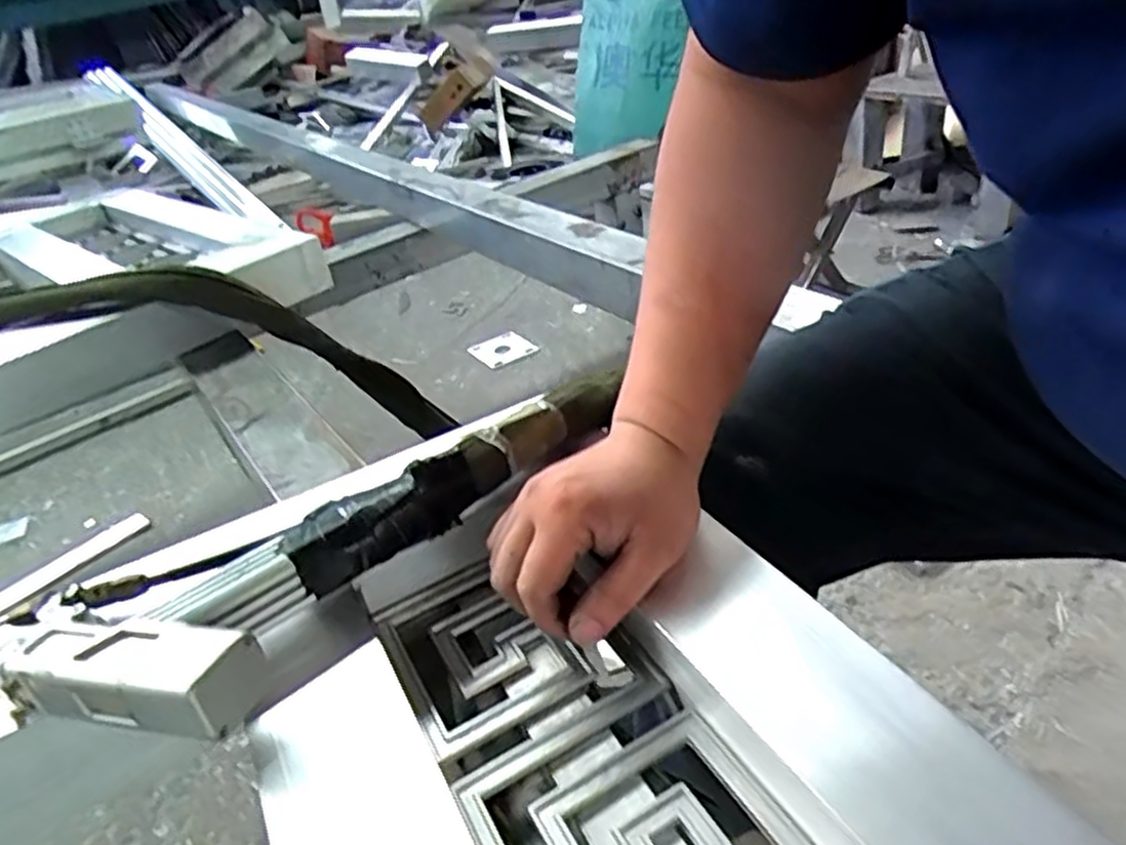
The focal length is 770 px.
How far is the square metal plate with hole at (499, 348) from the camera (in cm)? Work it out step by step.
Edges: (467, 351), (539, 348)
Real size ~ 16.6 cm
Size in pixels = sqrt((539 - 467)**2 + (351 - 348)**2) = 72 px
Depth = focal length * real size / size in pixels = 770 * 16.6 / 72 = 177.5 cm
